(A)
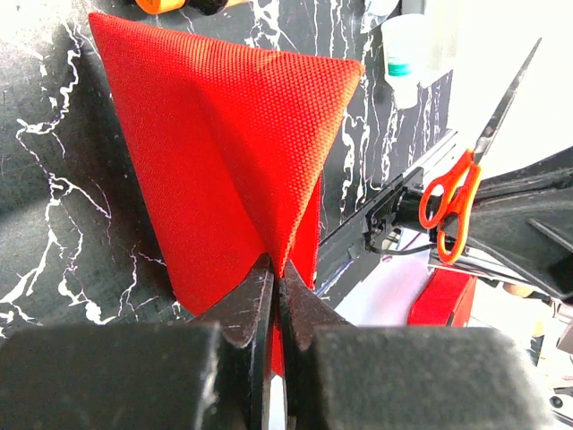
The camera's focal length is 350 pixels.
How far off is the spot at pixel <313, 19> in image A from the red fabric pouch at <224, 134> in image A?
~24.3 centimeters.
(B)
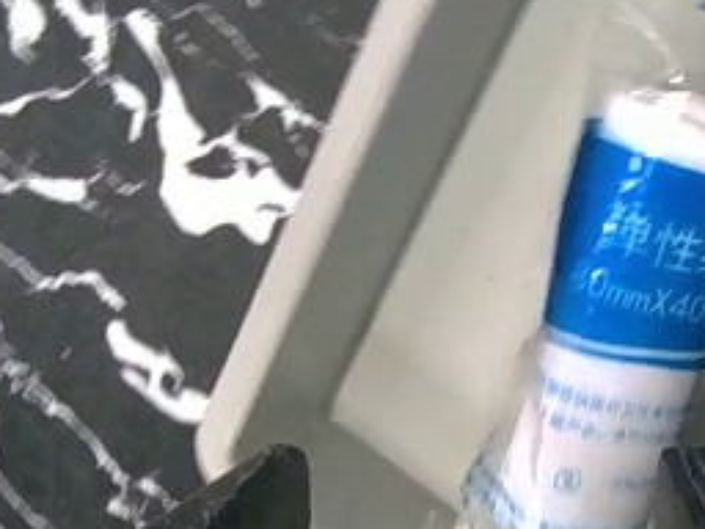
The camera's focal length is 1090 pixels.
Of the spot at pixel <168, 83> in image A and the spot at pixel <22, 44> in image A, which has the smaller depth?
The spot at pixel <168, 83> in image A.
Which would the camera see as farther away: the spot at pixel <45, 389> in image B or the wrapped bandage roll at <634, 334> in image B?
The spot at pixel <45, 389> in image B.
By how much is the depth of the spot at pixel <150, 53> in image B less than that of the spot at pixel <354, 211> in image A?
21.6 centimeters.
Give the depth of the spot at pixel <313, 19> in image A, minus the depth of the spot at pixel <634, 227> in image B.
14.4 centimeters.
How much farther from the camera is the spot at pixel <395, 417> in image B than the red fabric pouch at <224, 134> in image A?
11.6 centimeters.
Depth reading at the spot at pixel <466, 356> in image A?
~3.2 centimeters.
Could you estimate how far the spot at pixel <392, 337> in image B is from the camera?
~23.1 centimeters.
